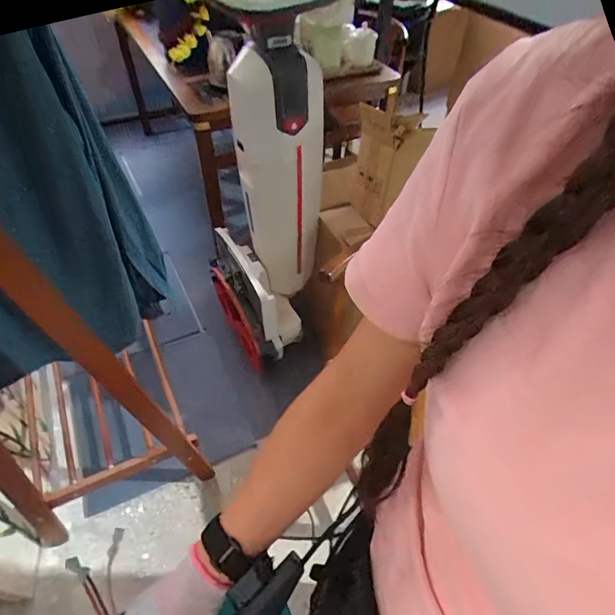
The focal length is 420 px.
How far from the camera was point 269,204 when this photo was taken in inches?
53.31

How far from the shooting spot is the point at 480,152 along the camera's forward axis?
177mm

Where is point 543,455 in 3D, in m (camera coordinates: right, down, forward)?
(0.087, 0.054, 0.155)

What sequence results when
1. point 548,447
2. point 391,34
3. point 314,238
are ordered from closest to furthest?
point 548,447 < point 314,238 < point 391,34

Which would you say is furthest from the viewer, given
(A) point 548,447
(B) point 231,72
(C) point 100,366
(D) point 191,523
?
(D) point 191,523

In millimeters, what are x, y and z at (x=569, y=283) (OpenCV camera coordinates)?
(94, -8, 150)

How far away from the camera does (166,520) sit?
1.216m

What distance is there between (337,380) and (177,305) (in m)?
1.295

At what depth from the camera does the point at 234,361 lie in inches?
60.55

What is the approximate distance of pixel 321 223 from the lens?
1.396 meters

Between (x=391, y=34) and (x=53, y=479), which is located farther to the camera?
(x=391, y=34)

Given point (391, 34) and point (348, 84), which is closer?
point (348, 84)

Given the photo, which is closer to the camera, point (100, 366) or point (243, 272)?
point (100, 366)

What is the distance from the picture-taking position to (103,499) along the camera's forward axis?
122.2 cm

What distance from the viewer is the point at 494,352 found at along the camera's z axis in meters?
0.172

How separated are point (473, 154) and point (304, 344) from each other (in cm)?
138.2

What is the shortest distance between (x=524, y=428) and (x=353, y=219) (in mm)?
1362

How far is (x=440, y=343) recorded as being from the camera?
200 millimetres

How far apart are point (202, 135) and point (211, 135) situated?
0.034 m

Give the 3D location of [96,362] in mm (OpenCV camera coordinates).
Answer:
(-386, 100, 768)

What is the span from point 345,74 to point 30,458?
62.94 inches

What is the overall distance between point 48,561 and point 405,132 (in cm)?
154.6

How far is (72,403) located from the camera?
143.4 centimetres
